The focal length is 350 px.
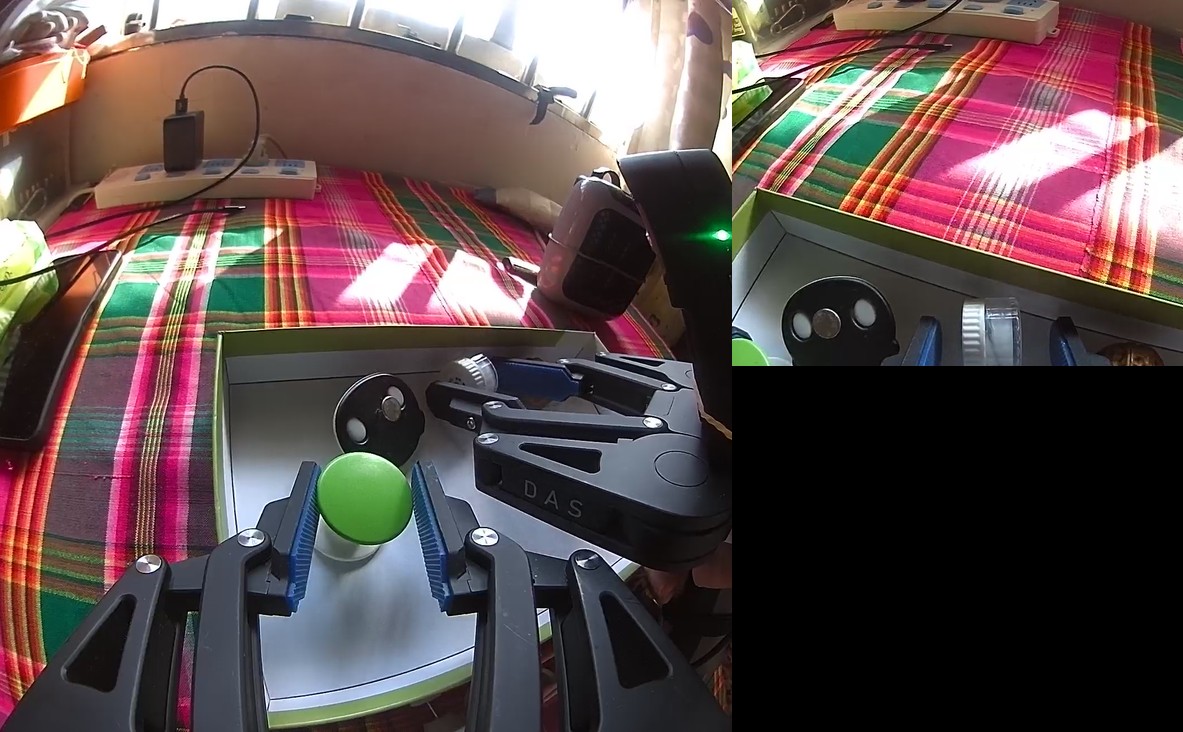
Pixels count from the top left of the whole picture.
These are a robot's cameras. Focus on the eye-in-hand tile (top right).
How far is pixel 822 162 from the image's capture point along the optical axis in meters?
0.208

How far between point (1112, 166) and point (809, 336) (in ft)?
0.566

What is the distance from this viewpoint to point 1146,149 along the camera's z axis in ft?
0.629

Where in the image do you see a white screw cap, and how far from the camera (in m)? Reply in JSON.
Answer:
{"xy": [973, 338], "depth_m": 0.098}

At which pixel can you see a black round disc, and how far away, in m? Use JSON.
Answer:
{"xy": [840, 330], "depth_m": 0.107}

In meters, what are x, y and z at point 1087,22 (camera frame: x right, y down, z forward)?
(0.139, -0.187, 0.344)

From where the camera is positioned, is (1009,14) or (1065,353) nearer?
(1065,353)

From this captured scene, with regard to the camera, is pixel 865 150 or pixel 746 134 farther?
pixel 746 134

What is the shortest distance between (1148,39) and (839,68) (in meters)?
0.316

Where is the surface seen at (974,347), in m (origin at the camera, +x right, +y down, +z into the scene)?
(0.005, 0.050, 0.097)

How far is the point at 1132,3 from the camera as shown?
343 millimetres

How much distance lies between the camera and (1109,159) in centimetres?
18.7

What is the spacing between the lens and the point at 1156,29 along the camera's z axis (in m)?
0.339

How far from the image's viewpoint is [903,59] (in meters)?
0.297

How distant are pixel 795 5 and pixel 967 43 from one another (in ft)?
1.027

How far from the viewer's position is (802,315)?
0.115m

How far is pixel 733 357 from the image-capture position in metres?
0.095

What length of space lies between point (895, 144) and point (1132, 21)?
337 millimetres

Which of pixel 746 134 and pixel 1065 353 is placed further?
pixel 746 134

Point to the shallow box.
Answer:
[984,251]
